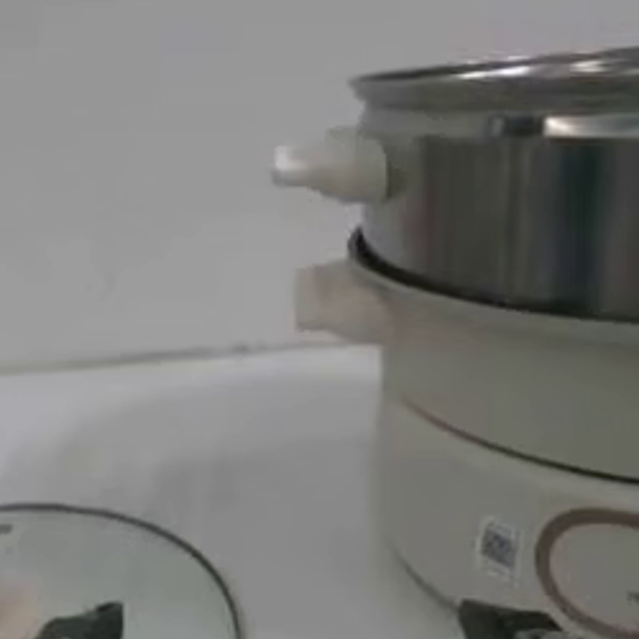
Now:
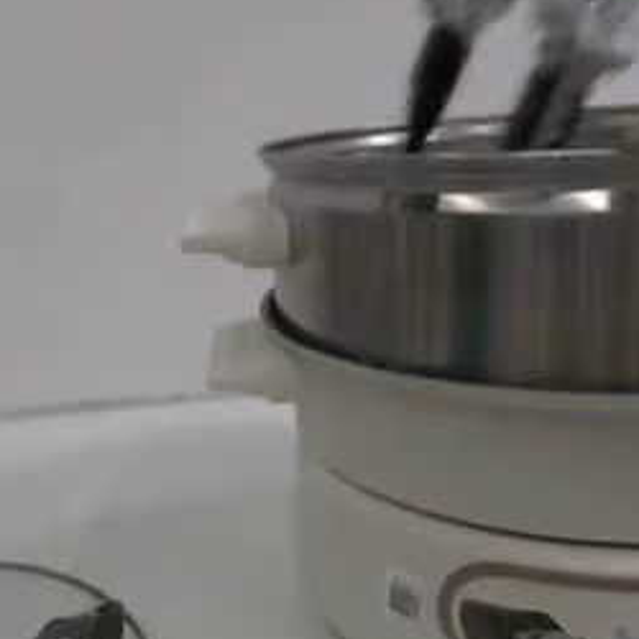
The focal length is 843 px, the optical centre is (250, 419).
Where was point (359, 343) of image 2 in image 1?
[457, 280]
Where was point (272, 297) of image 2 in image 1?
[359, 237]
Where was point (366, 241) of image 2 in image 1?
[471, 171]
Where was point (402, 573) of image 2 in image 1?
[497, 519]
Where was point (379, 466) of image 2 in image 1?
[474, 409]
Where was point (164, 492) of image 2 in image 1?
[235, 439]
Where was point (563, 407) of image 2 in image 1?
out of view
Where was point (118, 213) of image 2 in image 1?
[187, 157]
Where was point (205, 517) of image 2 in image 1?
[278, 465]
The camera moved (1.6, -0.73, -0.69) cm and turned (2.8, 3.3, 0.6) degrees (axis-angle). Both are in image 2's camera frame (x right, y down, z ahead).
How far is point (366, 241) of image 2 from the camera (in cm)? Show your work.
In image 1: (471, 171)
Lens distortion: small
Without the rotation = (471, 171) rotated by (-2.8, -3.3, -0.6) degrees = (415, 216)
Shift in x = 415 - 366 = 49 px
Pixels from centre = 415 - 250 = 165 px
Depth = (focal length * move right - pixels from centre * move ahead) / shift = (843 * 1.6 - 165 * (-0.69)) / 49 = (1348.8 - (-113.85)) / 49 = 1462.65 / 49 = 29.9 cm
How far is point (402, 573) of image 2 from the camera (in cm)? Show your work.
In image 1: (497, 519)
Lens distortion: small
Without the rotation = (497, 519) rotated by (-2.8, -3.3, -0.6) degrees = (448, 557)
Shift in x = 448 - 402 = 46 px
Pixels from centre = 448 - 250 = 198 px
Depth = (focal length * move right - pixels from centre * move ahead) / shift = (843 * 1.6 - 198 * (-0.69)) / 46 = (1348.8 - (-136.62)) / 46 = 1485.42 / 46 = 32.3 cm
